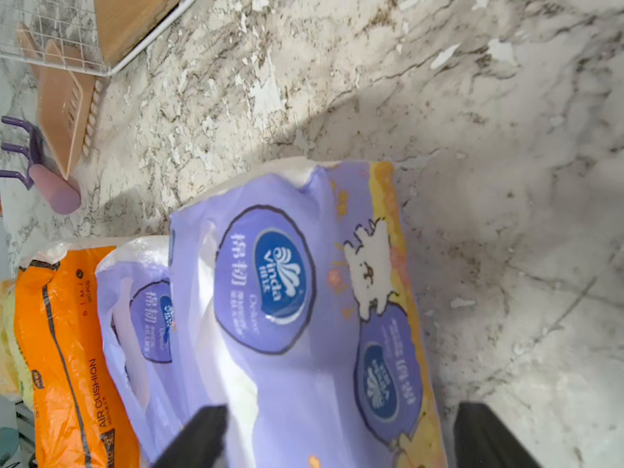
The lilac pack at (295,343) sits 2.8 centimeters from the gripper's fingertips.
